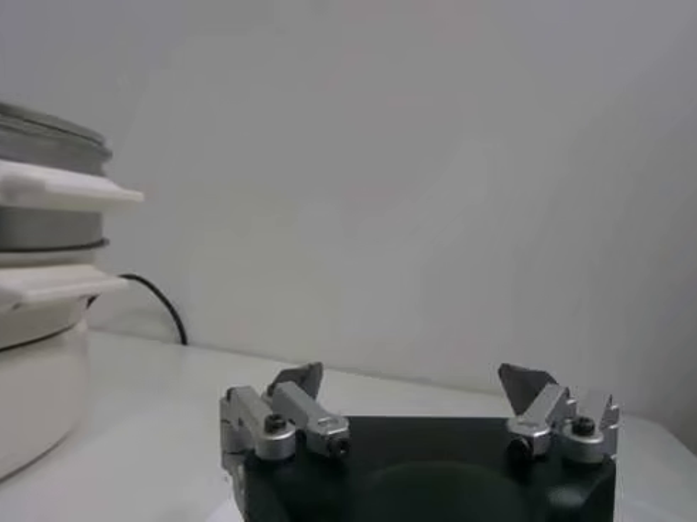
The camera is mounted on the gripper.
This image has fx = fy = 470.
What is the distance between the spot at pixel (81, 26) and the spot at pixel (606, 356), measured point to point (centimetres)? 78.8 cm.
Say which is nearer to the lens: the spot at pixel (33, 142) or the spot at pixel (105, 308). The spot at pixel (33, 142).
For this photo, is the spot at pixel (606, 356) or the spot at pixel (117, 318) closer to the camera? The spot at pixel (606, 356).
